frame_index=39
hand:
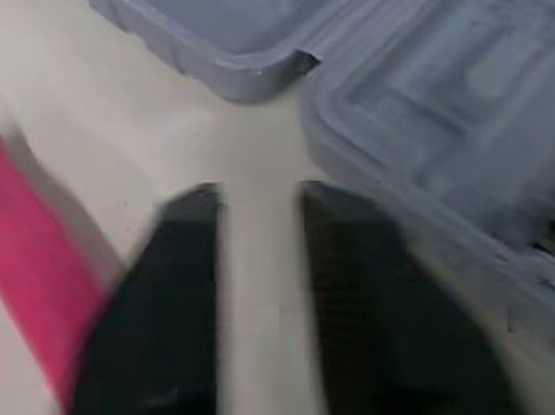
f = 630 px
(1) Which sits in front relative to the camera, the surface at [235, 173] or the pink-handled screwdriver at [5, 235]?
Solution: pink-handled screwdriver at [5, 235]
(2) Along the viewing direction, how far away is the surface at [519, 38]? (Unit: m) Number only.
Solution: 0.170
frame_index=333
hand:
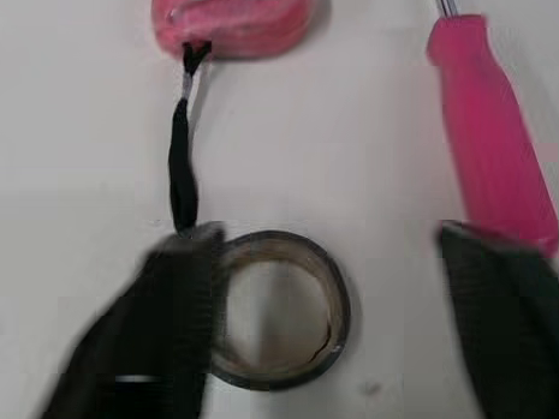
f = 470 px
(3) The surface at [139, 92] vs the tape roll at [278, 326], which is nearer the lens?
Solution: tape roll at [278, 326]
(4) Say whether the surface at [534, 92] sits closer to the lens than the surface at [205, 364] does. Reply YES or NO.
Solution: NO
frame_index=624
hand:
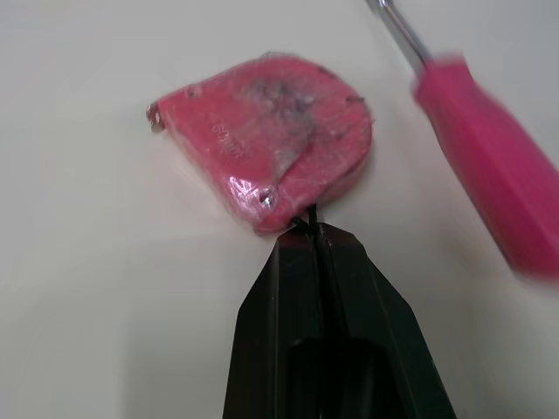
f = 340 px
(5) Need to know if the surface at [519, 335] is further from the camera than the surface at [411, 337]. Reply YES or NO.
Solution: YES
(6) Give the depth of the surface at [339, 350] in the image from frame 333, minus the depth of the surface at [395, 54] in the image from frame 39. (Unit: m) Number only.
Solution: -0.046
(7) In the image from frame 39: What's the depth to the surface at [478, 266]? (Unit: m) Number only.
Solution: 0.130
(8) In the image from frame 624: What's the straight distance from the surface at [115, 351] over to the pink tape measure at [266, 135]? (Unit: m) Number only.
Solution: 0.069
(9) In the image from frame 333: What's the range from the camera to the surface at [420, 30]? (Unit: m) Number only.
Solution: 0.166
